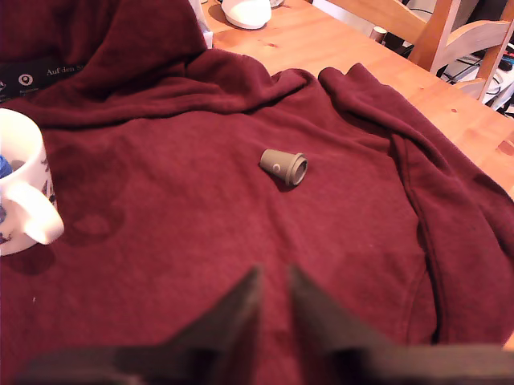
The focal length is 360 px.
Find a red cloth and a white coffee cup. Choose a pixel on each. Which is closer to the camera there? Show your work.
Red cloth: at (157, 134), depth ≈ 38.8 cm
White coffee cup: at (30, 230), depth ≈ 26.4 cm
Compare the depths: 26.4 < 38.8
Closer: white coffee cup
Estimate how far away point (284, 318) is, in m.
0.283
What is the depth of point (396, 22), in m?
0.741
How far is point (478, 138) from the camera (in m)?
0.512
